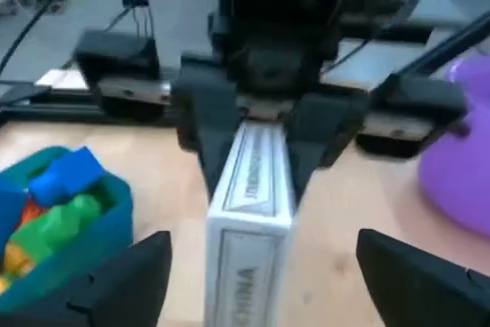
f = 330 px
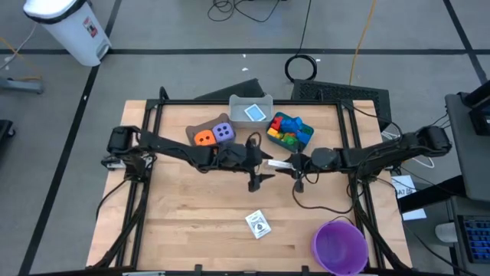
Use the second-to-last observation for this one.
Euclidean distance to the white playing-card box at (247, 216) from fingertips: 1.5 in.
